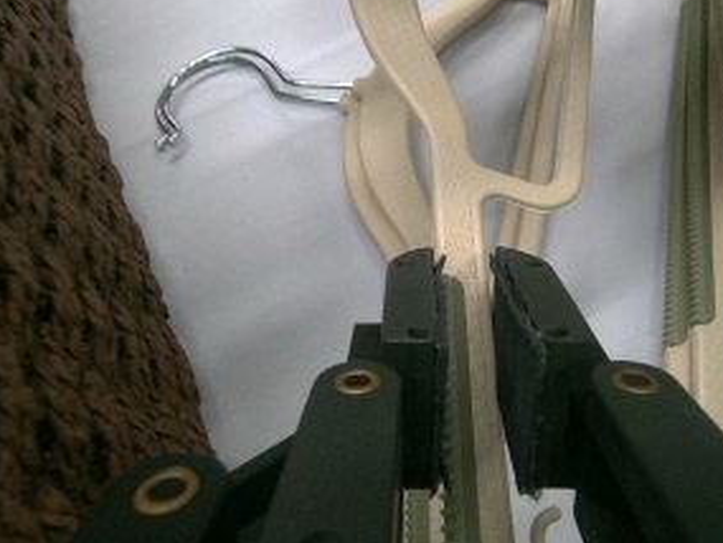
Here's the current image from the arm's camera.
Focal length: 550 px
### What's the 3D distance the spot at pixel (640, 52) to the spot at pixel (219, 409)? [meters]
0.196

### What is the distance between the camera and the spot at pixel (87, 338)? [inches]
4.7

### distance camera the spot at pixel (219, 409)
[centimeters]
16.7

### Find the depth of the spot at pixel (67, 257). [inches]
5.1

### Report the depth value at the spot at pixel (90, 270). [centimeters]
13.7

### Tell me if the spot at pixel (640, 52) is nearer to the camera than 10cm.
No

